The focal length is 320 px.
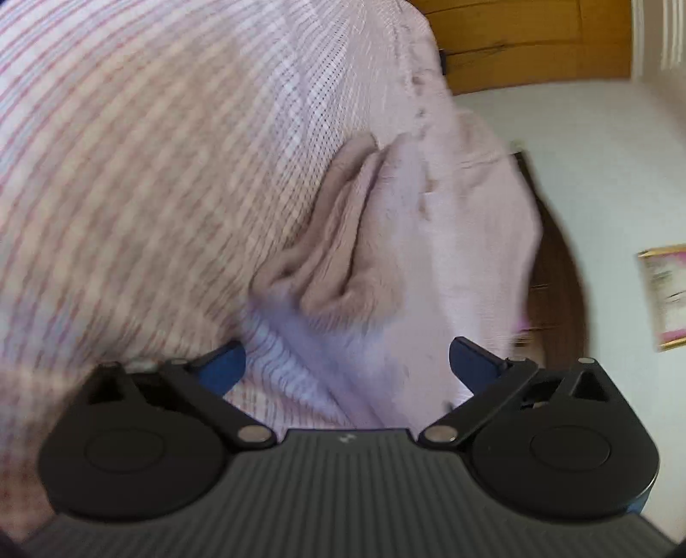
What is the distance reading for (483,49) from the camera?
2109 millimetres

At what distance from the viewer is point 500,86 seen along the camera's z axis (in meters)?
2.430

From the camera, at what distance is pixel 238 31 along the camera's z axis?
0.145 meters

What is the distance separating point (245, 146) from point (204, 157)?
3.5cm

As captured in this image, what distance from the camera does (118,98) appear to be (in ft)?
0.262

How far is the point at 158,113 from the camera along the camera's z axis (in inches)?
3.95

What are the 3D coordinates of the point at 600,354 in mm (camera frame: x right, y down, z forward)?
(1285, 423, 1211)

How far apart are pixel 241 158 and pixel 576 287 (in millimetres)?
1767

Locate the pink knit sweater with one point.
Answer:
[386,257]

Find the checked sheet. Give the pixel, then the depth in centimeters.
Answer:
(150, 172), 9.9 centimeters

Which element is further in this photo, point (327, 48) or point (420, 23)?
point (420, 23)

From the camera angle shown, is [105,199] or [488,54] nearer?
[105,199]

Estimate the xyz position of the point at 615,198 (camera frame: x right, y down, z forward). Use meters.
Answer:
(1.802, -0.490, 1.549)

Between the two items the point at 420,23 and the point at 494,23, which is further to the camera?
the point at 494,23

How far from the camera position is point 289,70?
199 mm

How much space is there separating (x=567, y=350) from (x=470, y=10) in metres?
2.533

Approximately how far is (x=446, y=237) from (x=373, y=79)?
0.381 meters

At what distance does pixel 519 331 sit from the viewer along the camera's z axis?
4.200 feet

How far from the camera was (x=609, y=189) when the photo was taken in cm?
159.7
